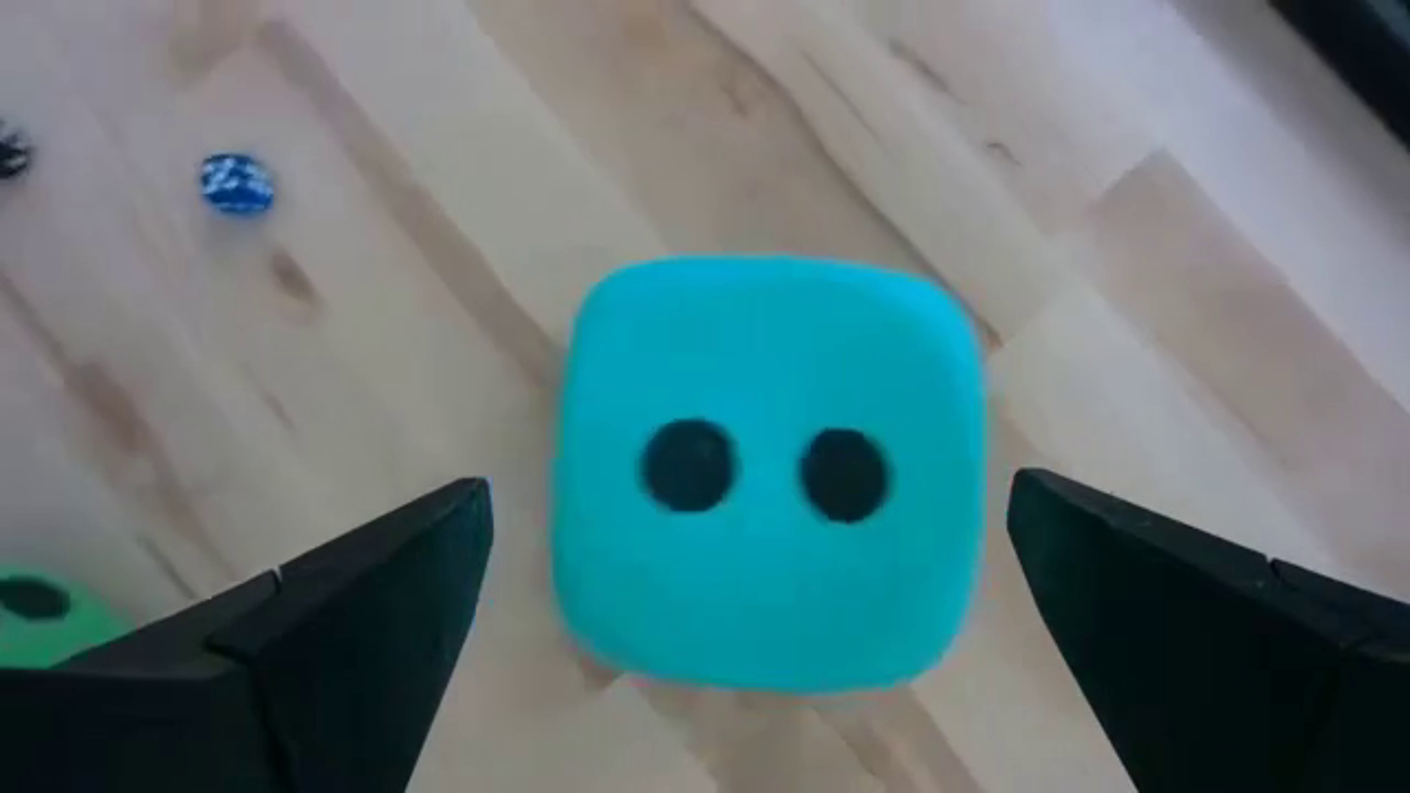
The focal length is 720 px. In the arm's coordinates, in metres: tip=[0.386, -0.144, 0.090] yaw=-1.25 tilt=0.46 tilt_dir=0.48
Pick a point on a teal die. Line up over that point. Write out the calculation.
Teal die: at (772, 463)
Spot straight below the gripper: (768, 505)
Gap right in the picture ≈ 0.001 m
Gap up in the picture ≈ 0.008 m
Picture right, in the arm's axes = (cos(yaw), sin(yaw)) = (cos(-1.25), sin(-1.25)) = (0.315, -0.949)
Picture up, in the arm's axes = (-sin(yaw), cos(yaw)) = (0.949, 0.315)
Move = gap right × picture right + gap up × picture up = 0.001 × (0.315, -0.949) + 0.008 × (0.949, 0.315) = (0.008, 0.002) m
New position = tip + move = (0.386, -0.144) + (0.008, 0.002) = (0.394, -0.142) m
Distance to move = √(0.008² + 0.002²) = 0.008 m
Already lined up (within 0.02 m)? 0.008 < 0.02, so yes
